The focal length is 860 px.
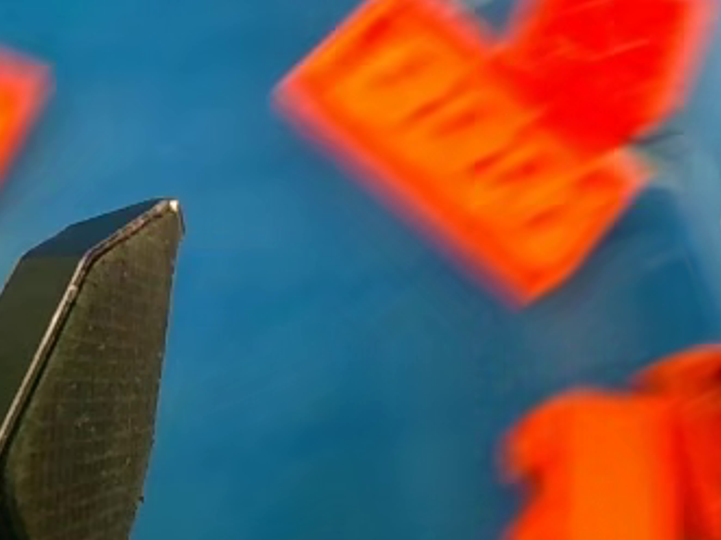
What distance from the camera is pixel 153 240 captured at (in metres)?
0.093

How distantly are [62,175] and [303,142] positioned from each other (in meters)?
0.048

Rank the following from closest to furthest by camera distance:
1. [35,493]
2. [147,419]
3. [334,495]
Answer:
[35,493] < [147,419] < [334,495]

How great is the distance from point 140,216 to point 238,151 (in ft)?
0.268

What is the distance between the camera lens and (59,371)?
0.068 meters

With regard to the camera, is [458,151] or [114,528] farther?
[458,151]

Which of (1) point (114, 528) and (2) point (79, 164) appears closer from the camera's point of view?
(1) point (114, 528)

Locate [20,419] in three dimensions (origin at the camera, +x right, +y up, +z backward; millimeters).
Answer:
(-25, -11, -63)

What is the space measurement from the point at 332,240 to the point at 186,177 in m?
0.031

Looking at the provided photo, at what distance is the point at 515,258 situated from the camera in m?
0.167

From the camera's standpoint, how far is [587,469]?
14.9 cm

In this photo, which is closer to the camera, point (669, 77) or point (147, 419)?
point (147, 419)

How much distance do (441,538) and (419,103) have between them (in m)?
0.081

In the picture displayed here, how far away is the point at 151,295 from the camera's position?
0.091 metres

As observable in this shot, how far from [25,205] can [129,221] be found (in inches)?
3.22

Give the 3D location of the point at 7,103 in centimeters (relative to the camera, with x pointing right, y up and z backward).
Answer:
(-6.9, 3.2, -16.2)

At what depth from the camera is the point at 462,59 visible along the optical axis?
0.573 ft

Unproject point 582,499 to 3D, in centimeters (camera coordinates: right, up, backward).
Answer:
(3.6, -3.7, -14.7)

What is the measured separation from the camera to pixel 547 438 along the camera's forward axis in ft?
0.512

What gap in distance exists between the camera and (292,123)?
17.3 centimetres

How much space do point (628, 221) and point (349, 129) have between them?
0.059 metres

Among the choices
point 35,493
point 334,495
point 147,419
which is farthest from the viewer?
point 334,495

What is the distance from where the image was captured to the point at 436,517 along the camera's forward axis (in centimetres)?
15.5
